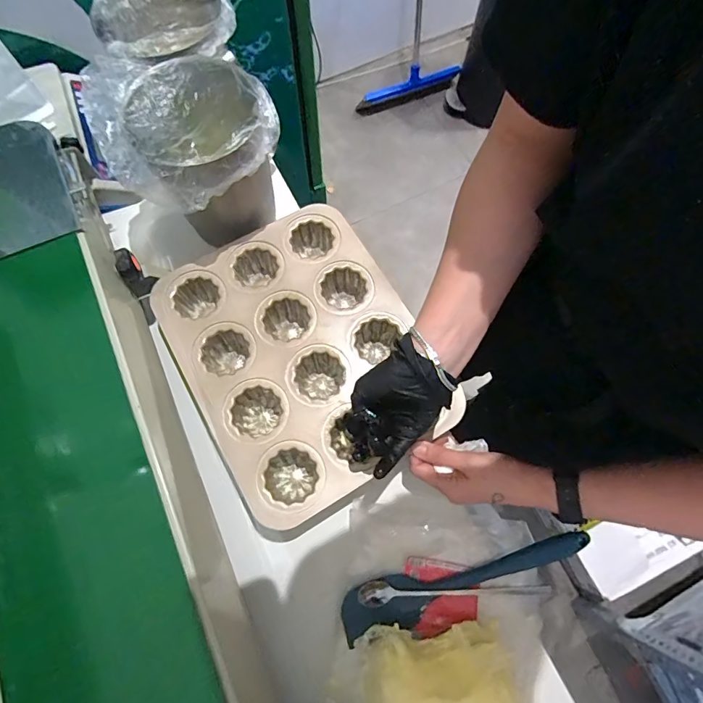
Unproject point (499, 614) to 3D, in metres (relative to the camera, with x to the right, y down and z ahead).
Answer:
(0.151, 0.268, 0.420)

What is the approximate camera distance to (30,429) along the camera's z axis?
57.1 cm

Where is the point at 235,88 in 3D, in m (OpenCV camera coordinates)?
(-0.116, -0.264, 0.413)

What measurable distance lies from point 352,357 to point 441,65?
171.7 centimetres

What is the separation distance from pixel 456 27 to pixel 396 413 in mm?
1789

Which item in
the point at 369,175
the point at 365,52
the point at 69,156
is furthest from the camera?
the point at 365,52

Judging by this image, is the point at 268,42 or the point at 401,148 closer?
the point at 268,42

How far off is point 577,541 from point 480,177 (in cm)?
38.8

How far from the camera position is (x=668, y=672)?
806mm

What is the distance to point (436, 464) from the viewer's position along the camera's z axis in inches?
16.59

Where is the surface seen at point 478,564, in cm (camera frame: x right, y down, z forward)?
(13.7, 22.9, 44.3)

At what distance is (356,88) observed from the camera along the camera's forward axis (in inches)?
61.08

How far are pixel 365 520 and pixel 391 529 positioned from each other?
30mm

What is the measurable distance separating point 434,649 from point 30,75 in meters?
0.831

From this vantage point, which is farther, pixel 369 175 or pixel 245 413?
pixel 369 175

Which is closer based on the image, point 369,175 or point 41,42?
point 41,42

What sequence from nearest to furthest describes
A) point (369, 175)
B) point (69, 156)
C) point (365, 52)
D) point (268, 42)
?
point (69, 156) < point (268, 42) < point (369, 175) < point (365, 52)

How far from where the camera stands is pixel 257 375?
1.492 feet

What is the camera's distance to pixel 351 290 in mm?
536

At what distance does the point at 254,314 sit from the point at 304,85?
0.616 meters

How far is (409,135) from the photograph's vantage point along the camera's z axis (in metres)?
1.525

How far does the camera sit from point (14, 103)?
20.44 inches

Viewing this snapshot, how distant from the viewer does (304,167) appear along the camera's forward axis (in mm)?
1024
